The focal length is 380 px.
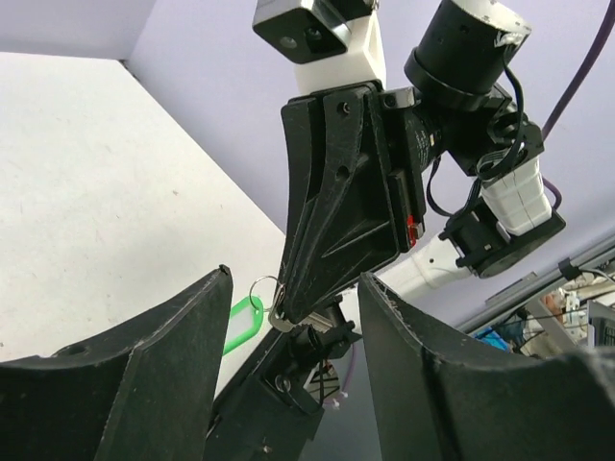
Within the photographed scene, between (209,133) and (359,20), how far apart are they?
79.0 centimetres

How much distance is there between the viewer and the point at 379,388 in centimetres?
10.5

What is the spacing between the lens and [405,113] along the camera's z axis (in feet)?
0.651

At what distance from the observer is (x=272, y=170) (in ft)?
2.940

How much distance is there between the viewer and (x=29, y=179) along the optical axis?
0.550 m

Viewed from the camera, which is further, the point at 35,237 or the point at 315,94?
the point at 35,237

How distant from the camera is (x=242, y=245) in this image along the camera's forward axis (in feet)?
2.529

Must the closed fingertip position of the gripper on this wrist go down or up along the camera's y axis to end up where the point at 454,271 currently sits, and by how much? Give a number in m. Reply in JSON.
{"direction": "down", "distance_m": 0.033}

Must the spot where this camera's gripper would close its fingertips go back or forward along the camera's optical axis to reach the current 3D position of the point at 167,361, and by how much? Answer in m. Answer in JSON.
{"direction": "back", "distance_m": 0.065}

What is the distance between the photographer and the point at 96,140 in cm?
68.7

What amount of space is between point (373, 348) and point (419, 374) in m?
0.048

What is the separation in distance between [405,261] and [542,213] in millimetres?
190

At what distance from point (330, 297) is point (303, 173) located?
70 millimetres

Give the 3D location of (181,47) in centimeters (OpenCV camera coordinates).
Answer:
(-29.1, -43.9, 87.7)

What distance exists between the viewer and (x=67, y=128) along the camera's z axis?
65.9 centimetres

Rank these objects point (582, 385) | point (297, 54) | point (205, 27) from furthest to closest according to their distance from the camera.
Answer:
point (205, 27)
point (297, 54)
point (582, 385)

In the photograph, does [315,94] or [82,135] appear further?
[82,135]

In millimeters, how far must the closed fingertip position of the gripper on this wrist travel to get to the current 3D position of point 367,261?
84

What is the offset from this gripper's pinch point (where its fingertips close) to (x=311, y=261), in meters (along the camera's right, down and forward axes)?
(0.008, -0.003, 0.045)

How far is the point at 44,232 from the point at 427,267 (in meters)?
0.536

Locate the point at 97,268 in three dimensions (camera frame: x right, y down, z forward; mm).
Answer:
(-296, 48, 534)

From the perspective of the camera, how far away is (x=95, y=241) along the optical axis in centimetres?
55.8

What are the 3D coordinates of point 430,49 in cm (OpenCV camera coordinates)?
(7.8, -11.6, 23.4)

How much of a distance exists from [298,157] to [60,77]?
2.443 feet

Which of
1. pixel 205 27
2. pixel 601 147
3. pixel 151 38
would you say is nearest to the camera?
pixel 601 147

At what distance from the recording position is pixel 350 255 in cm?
21.3
